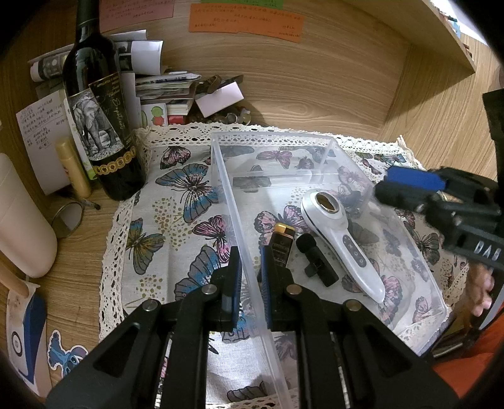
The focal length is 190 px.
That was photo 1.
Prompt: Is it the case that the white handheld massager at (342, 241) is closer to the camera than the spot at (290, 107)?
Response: yep

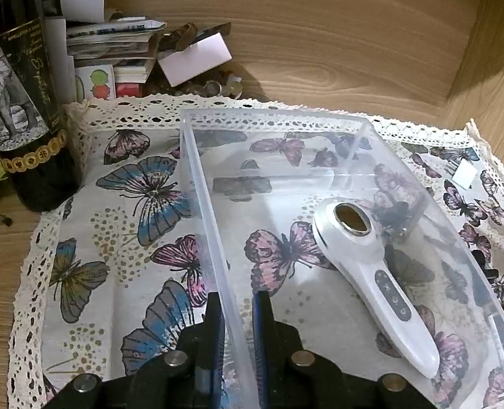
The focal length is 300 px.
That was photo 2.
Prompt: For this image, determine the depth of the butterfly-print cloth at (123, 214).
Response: 22cm

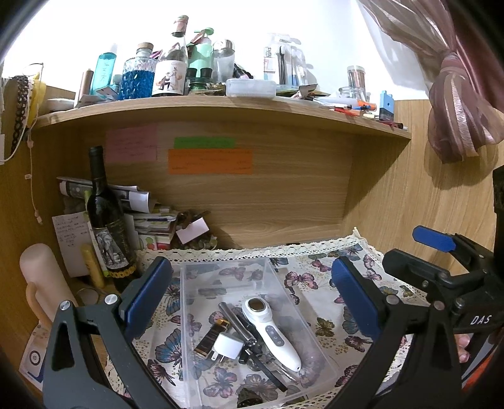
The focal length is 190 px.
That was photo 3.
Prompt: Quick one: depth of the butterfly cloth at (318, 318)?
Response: 29cm

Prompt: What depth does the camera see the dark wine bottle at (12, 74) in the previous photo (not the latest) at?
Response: 14cm

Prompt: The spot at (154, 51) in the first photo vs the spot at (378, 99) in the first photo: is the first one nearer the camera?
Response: yep

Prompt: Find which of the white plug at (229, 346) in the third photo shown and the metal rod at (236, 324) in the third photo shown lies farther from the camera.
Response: the metal rod

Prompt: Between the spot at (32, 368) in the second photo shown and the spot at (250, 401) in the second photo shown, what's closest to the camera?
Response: the spot at (250, 401) in the second photo shown

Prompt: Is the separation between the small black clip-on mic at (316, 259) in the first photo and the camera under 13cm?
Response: nope

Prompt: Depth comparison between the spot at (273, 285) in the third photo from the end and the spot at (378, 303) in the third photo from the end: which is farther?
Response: the spot at (378, 303) in the third photo from the end

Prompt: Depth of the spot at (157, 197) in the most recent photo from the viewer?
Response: 45cm

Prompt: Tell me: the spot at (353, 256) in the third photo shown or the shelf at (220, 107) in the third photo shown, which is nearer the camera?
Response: the shelf at (220, 107) in the third photo shown

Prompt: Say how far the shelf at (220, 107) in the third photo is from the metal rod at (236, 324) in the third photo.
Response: 31cm

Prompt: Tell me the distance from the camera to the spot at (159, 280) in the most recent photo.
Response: 9cm

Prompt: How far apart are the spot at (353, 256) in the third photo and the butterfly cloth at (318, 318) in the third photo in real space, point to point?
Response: 25cm

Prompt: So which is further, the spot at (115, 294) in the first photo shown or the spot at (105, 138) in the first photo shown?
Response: the spot at (105, 138) in the first photo shown

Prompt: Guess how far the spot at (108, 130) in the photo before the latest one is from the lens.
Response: 26cm

